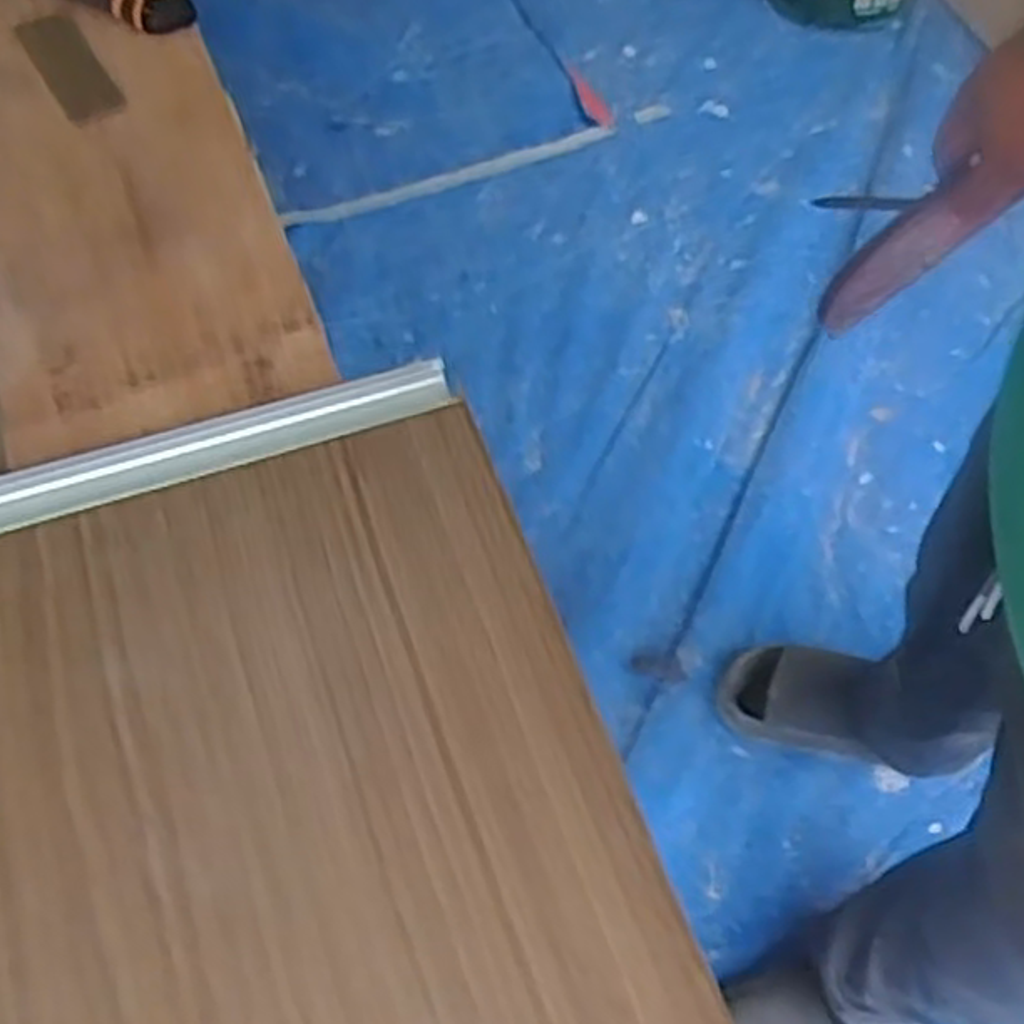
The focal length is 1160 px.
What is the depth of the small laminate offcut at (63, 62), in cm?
84.2
